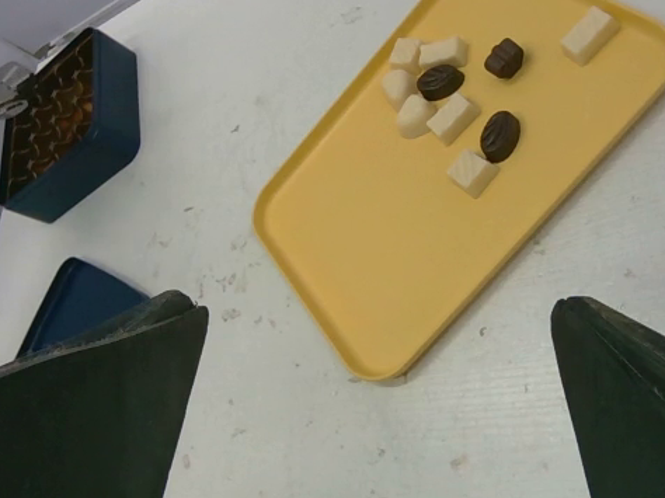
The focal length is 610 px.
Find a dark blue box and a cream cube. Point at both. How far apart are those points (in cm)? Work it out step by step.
Dark blue box: at (70, 139), depth ≈ 69.9 cm
Cream cube: at (591, 32), depth ≈ 40.1 cm
Offset in the image plane ≈ 50.1 cm
Depth offset = 69.9 − 40.1 = 29.8 cm
Straight-line distance = √(offset in the image plane² + depth offset²) = √(50.1² + 29.8²) = 58.3 cm
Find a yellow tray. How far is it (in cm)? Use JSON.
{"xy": [389, 247], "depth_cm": 45.2}
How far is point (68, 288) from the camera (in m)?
0.679
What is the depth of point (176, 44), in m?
0.728
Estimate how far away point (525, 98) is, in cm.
42.9
